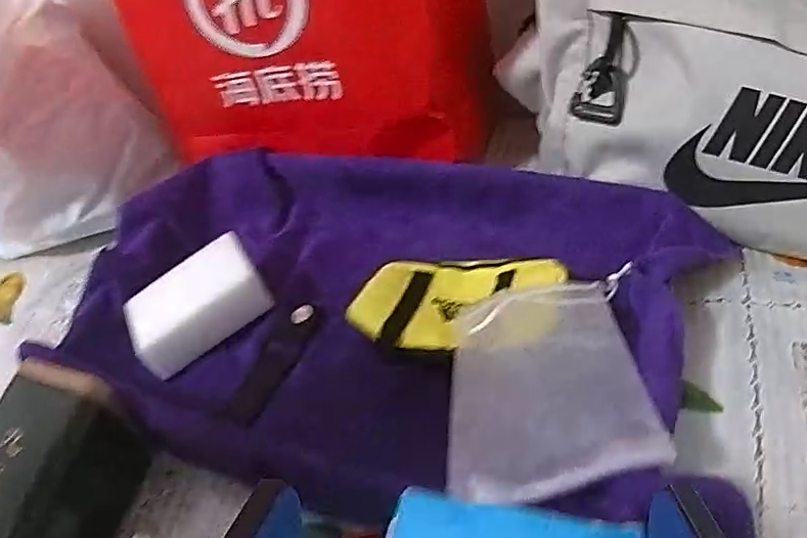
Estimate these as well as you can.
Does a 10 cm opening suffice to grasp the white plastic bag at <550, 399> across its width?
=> yes
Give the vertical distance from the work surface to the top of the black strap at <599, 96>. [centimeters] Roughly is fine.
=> about 11 cm
